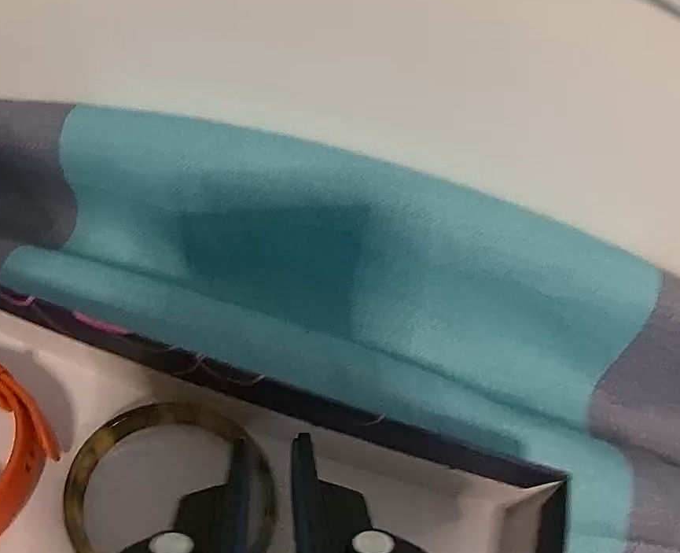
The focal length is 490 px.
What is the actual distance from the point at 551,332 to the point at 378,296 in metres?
0.072

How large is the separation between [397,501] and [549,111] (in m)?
0.135

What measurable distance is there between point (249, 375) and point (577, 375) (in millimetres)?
145

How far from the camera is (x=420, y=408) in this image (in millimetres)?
143

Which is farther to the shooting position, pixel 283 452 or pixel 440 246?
pixel 440 246

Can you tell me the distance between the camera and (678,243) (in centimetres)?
16.1

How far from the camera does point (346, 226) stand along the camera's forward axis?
17.7 cm

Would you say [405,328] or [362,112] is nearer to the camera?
[362,112]

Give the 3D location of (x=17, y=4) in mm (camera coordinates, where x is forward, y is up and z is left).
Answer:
(154, 128, 135)

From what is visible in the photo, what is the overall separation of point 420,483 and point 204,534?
7.9cm

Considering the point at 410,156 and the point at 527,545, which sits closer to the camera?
the point at 527,545

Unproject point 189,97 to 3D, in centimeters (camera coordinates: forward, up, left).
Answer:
(17.7, 7.3, 5.8)

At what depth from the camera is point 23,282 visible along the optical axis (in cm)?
15.3

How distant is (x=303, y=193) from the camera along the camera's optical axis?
0.574 ft

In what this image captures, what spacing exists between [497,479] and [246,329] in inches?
3.71

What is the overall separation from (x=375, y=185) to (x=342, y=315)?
0.181 feet

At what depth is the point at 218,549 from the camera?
0.069m

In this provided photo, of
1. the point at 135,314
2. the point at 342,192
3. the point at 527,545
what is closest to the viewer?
the point at 527,545

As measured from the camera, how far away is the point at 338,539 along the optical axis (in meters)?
0.076

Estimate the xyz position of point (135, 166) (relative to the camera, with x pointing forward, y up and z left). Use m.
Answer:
(0.180, 0.047, 0.081)

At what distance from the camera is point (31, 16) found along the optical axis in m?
0.159

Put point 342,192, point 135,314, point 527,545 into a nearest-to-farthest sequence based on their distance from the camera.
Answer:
point 527,545
point 135,314
point 342,192

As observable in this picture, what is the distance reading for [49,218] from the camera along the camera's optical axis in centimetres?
20.7
